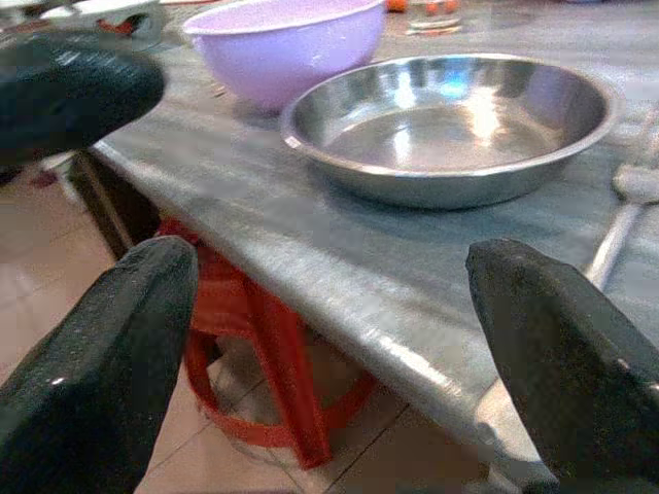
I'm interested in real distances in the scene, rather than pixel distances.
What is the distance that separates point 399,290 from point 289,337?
0.442 meters

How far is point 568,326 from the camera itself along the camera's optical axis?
0.207 feet

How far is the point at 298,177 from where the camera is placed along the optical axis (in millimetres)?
227

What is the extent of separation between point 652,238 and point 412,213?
0.088m

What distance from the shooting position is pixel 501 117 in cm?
22.7

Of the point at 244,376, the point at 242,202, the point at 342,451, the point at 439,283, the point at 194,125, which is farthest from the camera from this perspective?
the point at 244,376

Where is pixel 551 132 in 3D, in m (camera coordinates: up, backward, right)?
(0.053, -0.202, 0.110)

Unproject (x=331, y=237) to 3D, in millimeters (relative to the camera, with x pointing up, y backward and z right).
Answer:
(2, -180, 2)

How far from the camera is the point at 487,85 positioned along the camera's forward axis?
0.781 feet

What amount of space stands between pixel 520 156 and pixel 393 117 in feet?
0.256

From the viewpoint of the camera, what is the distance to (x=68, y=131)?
104 mm

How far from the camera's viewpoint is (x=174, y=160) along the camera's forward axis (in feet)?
0.893

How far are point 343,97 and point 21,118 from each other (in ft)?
0.584

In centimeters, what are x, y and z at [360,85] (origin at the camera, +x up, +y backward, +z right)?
(9.3, -25.0, 2.1)

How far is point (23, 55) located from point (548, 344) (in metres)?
0.122

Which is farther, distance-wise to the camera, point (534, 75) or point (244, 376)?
point (244, 376)

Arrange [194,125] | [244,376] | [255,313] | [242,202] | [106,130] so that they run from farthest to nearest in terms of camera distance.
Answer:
[244,376]
[255,313]
[194,125]
[242,202]
[106,130]

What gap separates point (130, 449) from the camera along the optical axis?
6.6 cm

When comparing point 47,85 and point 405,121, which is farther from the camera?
point 405,121

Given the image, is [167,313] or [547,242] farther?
[547,242]

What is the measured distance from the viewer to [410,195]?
167 millimetres

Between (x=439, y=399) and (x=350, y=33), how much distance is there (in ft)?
0.675

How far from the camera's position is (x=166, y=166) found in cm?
26.7
